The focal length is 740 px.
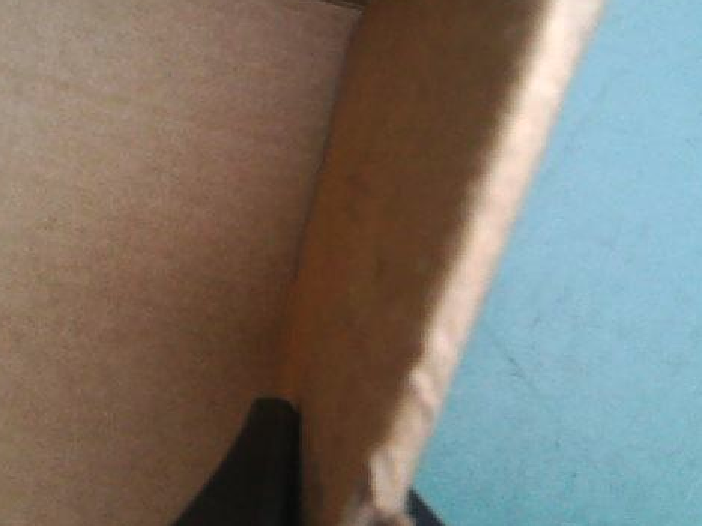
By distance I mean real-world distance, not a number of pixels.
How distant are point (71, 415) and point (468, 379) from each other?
9.2 cm

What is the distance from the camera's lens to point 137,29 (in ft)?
0.50

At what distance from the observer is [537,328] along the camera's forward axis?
0.586 feet

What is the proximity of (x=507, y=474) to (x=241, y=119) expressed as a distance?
0.10m

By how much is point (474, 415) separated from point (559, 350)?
2.5cm

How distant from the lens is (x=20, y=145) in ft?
0.51

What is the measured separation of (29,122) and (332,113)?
2.55 inches

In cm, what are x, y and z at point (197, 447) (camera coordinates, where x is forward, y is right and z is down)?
(16.7, -3.5, 4.2)

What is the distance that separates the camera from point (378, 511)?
84 mm

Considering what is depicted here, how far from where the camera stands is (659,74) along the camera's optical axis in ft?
0.56

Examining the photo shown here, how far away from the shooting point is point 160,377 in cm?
16.4

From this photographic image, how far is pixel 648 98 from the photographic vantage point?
6.81 inches

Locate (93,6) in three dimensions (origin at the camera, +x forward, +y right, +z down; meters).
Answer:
(0.152, -0.054, -0.053)

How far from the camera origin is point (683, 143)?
0.17 m

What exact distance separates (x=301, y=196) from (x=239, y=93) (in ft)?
0.08

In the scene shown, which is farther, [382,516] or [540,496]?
[540,496]

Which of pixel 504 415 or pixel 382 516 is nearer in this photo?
pixel 382 516

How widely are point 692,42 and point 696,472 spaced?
101mm

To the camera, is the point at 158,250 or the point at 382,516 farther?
the point at 158,250

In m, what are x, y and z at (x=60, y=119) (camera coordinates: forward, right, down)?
(0.154, -0.062, -0.031)

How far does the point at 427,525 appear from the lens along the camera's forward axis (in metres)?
0.08
